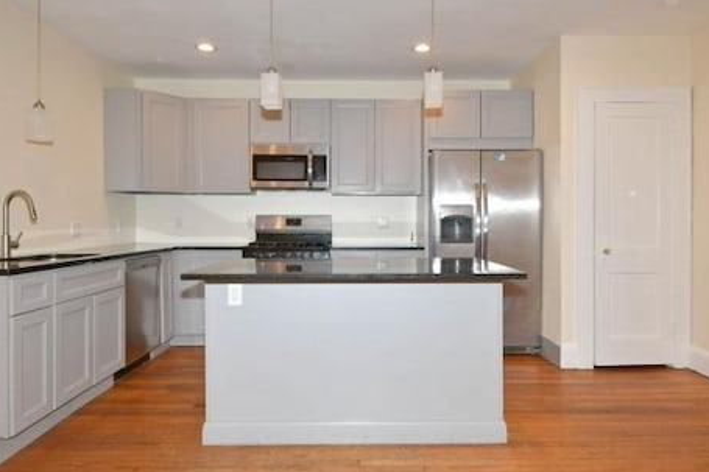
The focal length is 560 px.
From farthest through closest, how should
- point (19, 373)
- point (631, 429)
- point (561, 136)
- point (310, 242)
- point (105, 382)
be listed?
1. point (310, 242)
2. point (561, 136)
3. point (105, 382)
4. point (631, 429)
5. point (19, 373)

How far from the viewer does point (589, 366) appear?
4472mm

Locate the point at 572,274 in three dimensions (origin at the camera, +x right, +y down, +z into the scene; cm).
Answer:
(169, 31, 450)

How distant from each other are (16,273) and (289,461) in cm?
156

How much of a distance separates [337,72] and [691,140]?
2.97m

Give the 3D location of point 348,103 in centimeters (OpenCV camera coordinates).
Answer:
(-7, -123, 537)

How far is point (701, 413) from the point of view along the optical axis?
11.3ft

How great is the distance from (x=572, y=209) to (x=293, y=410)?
282 cm

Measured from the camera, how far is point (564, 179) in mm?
4519

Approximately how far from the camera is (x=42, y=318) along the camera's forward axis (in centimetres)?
279

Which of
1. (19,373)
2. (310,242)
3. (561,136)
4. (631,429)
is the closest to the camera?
(19,373)

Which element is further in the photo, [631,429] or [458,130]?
[458,130]

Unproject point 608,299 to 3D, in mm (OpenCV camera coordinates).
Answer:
(1968, 504, 4503)

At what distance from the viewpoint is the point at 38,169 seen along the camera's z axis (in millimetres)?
3772

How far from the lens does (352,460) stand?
2.64 meters

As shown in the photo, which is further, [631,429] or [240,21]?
[240,21]

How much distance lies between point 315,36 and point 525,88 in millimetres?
2091

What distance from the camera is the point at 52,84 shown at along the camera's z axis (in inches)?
158

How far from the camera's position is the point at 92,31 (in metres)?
4.21

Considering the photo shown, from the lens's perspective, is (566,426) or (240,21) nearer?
(566,426)

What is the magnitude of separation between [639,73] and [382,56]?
201 cm

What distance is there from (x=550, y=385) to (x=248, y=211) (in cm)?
323

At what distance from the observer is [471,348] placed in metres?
2.88
